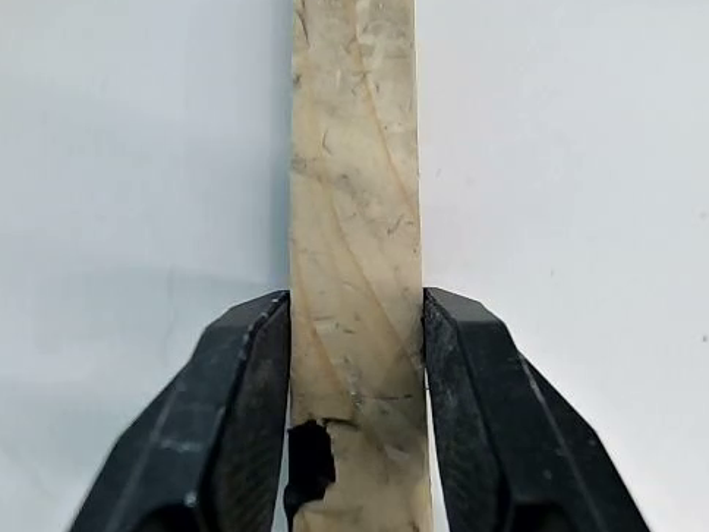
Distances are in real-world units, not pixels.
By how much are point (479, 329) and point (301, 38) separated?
0.262 feet

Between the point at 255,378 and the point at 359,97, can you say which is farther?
the point at 359,97

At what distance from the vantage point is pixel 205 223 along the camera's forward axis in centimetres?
11.5

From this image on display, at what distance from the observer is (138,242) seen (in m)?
0.112

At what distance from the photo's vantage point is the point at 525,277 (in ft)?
0.373

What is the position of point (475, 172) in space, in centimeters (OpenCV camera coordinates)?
(3.2, -2.5, 12.0)

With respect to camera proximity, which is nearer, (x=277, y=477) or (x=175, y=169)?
(x=277, y=477)

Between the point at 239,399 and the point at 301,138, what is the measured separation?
0.061 metres

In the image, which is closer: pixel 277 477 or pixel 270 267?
pixel 277 477

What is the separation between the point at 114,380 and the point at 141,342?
0.034 ft

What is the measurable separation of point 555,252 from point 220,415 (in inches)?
3.66

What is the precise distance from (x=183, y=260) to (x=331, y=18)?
68 mm

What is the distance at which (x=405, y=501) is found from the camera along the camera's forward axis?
3.33 inches

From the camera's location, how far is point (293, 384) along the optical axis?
8.8 cm

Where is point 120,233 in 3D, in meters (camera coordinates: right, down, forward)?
(-0.059, -0.008, 0.112)

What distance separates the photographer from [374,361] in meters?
0.090

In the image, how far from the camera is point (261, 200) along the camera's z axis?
11.8 centimetres

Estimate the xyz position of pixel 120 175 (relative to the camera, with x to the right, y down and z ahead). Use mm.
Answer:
(-60, -23, 115)

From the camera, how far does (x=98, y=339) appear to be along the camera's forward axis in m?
0.105

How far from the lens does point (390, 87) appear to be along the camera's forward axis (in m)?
0.104
